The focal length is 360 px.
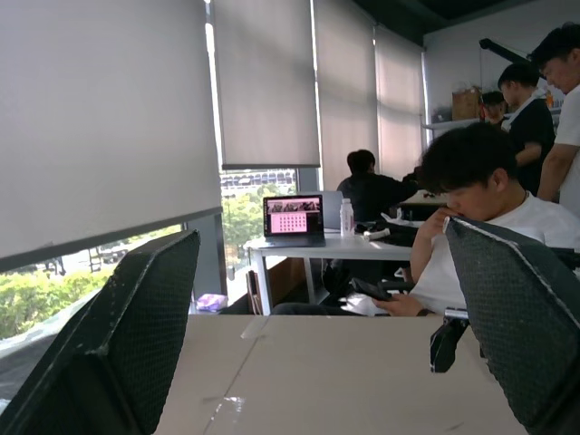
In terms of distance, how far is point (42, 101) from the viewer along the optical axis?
32.83 inches

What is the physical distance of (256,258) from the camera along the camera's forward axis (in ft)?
5.528

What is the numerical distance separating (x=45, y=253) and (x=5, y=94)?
356 millimetres

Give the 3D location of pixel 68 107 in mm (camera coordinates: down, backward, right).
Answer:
(-284, -893, -562)

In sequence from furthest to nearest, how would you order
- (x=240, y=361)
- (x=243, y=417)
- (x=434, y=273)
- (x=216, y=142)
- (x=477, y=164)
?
(x=216, y=142), (x=434, y=273), (x=477, y=164), (x=240, y=361), (x=243, y=417)

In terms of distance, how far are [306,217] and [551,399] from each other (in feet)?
5.676

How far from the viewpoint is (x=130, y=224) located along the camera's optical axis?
1.091m

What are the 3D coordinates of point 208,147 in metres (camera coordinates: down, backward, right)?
(-0.296, -1.467, -0.336)

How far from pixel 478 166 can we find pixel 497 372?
0.881 metres

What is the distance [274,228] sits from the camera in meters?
1.794

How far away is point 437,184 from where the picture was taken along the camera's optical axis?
90.7 centimetres

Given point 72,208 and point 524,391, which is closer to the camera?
point 524,391

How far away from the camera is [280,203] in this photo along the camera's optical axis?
5.868 feet

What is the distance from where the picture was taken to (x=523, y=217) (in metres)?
0.852

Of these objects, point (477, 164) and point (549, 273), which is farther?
point (477, 164)

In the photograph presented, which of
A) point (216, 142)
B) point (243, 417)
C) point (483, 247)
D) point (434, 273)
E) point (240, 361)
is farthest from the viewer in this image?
point (216, 142)

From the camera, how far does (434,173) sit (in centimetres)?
89.5

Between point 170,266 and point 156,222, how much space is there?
1189 mm

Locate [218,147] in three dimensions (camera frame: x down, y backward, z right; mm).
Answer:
(-313, -1552, -312)

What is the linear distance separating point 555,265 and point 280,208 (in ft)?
5.664

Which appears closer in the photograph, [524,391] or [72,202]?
[524,391]

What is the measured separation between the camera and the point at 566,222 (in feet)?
2.615

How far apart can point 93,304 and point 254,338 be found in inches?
23.37
